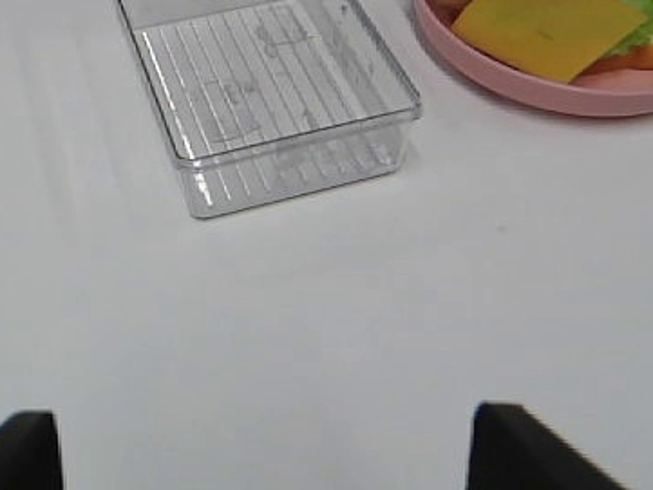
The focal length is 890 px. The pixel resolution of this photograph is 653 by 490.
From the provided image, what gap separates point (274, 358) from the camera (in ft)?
1.37

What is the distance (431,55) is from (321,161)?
13.8 centimetres

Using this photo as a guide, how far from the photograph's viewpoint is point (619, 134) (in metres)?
0.53

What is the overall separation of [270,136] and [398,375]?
171 mm

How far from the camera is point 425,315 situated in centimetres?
43.8

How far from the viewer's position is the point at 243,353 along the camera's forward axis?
420 mm

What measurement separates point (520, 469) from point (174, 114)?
0.45m

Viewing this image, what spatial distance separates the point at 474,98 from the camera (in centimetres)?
54.3

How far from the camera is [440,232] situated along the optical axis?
1.554 ft

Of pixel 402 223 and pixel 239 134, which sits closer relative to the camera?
pixel 402 223

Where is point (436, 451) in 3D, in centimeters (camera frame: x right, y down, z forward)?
(4.7, 8.9, 39.3)

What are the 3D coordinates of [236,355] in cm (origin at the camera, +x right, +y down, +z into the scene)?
(-4.3, 5.2, 41.9)

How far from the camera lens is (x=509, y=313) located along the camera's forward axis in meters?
0.44

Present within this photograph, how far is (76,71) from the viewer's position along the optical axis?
0.54 meters

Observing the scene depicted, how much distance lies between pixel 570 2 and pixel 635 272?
0.18 meters

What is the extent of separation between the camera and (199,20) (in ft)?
1.91

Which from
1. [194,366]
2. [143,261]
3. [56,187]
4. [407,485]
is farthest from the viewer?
[56,187]

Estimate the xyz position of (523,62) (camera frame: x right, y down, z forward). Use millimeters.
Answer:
(115, -107, 533)

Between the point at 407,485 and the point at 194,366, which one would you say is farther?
the point at 194,366

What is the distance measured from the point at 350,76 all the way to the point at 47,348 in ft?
0.81

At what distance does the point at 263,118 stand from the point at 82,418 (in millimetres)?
213

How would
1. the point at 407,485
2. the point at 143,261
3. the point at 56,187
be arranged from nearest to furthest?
the point at 407,485, the point at 143,261, the point at 56,187

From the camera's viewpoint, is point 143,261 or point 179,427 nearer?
point 179,427
